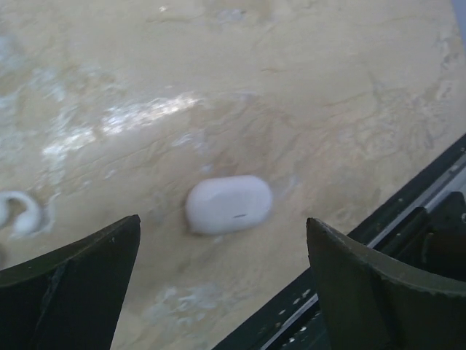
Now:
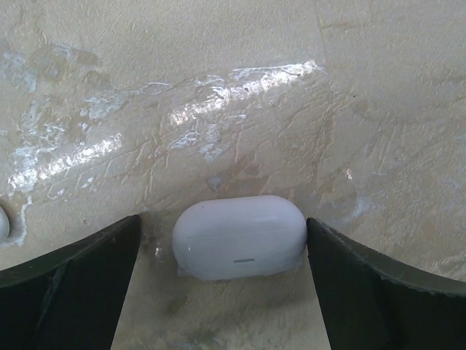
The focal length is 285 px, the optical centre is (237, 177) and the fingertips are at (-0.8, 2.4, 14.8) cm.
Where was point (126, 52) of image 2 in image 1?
[137, 76]
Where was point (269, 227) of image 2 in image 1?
[252, 192]
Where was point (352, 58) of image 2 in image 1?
[278, 90]
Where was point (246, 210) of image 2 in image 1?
[236, 182]
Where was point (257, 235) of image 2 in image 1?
[245, 198]
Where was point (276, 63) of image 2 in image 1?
[236, 90]
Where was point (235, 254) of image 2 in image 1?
[233, 211]
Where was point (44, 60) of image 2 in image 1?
[71, 76]
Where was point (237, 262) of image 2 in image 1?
[235, 218]
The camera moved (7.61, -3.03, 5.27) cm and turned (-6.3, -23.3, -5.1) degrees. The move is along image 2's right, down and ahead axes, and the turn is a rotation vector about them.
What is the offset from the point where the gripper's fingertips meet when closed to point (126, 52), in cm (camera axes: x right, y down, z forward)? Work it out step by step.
In image 1: (137, 76)
Lens distortion: small
With the camera's turn undone = (137, 76) rotated by (6.3, 23.3, 5.1) degrees = (266, 42)
Shift in x = 266 − 126 = 140 px
Pixels from centre = 266 − 237 = 29 px
Depth = (focal length × move right − pixels from centre × move ahead) ÷ shift = (285 × 7.61 − 29 × 5.27) ÷ 140 = (2168.85 − 152.83) ÷ 140 = 2016.02 ÷ 140 = 14.4 cm
Right of the camera = (x − centre x) × depth ÷ focal length = (126 − 237) × 14.4 ÷ 285 = -5.6 cm
Down from the camera = (y − centre y) × depth ÷ focal length = (52 − 177) × 14.4 ÷ 285 = -6.3 cm
Offset = (right, down, depth) − fingertips = (-5.6, -6.3, 14.4) − (-0.8, 2.4, 14.8) = (-4.8, -8.7, -0.4) cm
Between the fingers? no
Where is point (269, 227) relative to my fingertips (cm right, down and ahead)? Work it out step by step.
In image 1: (252, 192)
Lens distortion: small
With the camera's turn undone = (252, 192) rotated by (6.3, 23.3, 5.1) degrees = (378, 167)
Shift in x = 378 − 269 = 109 px
Pixels from centre = 378 − 237 = 141 px
Depth = (focal length × move right − pixels from centre × move ahead) ÷ shift = (285 × 7.61 − 141 × 5.27) ÷ 109 = (2168.85 − 743.07) ÷ 109 = 1425.78 ÷ 109 = 13.1 cm
Right of the camera = (x − centre x) × depth ÷ focal length = (269 − 237) × 13.1 ÷ 285 = 1.5 cm
Down from the camera = (y − centre y) × depth ÷ focal length = (227 − 177) × 13.1 ÷ 285 = 2.3 cm
Offset = (right, down, depth) − fingertips = (1.5, 2.3, 13.1) − (-0.8, 2.4, 14.8) = (2.3, -0.1, -1.7) cm
Between the fingers? maybe
